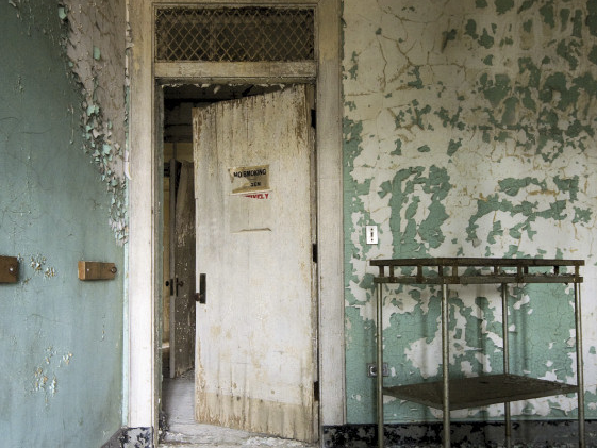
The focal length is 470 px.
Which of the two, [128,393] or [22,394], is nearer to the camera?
[22,394]

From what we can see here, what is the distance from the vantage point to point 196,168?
10.5ft

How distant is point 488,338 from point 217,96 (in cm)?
350

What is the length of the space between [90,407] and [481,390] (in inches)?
71.8

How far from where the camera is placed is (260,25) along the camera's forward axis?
2.93 meters

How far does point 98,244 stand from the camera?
238 cm

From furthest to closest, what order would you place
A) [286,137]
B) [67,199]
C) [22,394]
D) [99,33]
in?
[286,137] → [99,33] → [67,199] → [22,394]

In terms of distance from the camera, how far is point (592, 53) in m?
2.91

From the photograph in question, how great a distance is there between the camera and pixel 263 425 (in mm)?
2875

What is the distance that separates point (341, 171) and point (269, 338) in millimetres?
1109

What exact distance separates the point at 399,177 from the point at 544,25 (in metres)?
1.30

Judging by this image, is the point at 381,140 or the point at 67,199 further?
the point at 381,140

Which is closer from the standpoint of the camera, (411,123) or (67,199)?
(67,199)

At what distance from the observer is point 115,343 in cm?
260

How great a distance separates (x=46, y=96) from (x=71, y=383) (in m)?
1.21

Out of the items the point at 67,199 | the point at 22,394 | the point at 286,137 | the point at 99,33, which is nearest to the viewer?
the point at 22,394

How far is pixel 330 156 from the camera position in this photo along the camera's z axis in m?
2.83

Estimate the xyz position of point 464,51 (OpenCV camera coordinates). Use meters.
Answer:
(1.01, -1.05, 2.90)

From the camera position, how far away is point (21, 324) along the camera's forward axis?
5.42ft

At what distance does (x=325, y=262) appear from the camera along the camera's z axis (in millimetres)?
2782

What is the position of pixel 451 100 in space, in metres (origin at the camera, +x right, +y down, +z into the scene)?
(0.93, -0.74, 2.87)

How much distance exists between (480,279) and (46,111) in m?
1.87

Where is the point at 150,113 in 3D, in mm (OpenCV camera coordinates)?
(-885, -660, 2843)
